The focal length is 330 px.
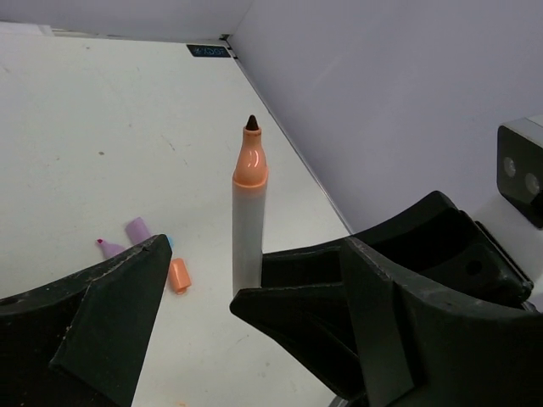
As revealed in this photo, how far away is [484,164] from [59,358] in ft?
2.130

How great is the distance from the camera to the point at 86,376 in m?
0.085

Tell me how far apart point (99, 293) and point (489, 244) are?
0.539 feet

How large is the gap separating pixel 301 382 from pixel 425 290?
46.2cm

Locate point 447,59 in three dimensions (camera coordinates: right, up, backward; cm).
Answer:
(30.3, 24.4, -54.8)

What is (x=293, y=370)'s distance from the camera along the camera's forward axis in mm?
483

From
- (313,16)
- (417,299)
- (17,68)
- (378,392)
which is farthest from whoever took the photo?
(313,16)

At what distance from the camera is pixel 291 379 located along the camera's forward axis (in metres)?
0.474

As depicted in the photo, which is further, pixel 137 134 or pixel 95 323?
pixel 137 134

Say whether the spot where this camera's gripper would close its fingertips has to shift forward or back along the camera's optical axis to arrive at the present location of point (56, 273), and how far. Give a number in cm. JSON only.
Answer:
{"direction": "forward", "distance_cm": 22.1}

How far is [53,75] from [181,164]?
0.221m

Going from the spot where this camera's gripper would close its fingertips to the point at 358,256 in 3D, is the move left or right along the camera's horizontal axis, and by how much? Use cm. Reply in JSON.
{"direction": "right", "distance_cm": 3.9}

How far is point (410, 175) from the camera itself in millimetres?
643

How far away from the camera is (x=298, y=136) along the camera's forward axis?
0.778 meters

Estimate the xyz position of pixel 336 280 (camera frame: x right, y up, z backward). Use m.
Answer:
(0.040, -0.042, -0.189)

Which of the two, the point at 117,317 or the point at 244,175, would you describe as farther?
the point at 244,175

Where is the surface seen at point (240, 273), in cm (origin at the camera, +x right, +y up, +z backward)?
(-1.2, -3.2, -16.2)

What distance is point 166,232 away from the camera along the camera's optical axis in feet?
1.538

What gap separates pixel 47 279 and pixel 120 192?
0.465 ft

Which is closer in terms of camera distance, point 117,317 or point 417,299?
point 417,299

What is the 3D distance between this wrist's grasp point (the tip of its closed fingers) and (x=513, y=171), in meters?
0.132

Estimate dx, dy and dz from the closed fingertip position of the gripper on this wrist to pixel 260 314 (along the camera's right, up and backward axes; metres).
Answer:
(0.003, -0.037, -0.016)

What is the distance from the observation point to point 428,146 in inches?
23.89

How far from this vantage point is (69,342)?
77 millimetres

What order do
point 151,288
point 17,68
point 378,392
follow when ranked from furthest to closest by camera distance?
point 17,68
point 151,288
point 378,392

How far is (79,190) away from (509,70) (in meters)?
0.644

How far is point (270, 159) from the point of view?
2.195 ft
